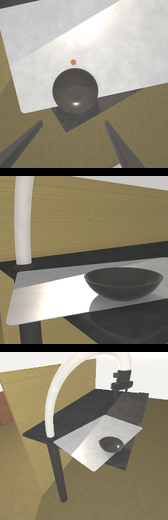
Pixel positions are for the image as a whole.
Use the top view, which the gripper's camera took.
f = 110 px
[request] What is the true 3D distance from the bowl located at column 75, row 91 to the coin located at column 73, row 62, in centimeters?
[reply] 11.4cm.
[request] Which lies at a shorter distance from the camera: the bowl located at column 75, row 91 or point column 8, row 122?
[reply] The bowl located at column 75, row 91.
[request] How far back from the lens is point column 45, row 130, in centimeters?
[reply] 139.8cm.
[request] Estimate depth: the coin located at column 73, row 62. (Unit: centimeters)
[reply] 43.9cm.
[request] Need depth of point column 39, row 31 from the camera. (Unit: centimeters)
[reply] 43.3cm.
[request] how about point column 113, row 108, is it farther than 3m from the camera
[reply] No.
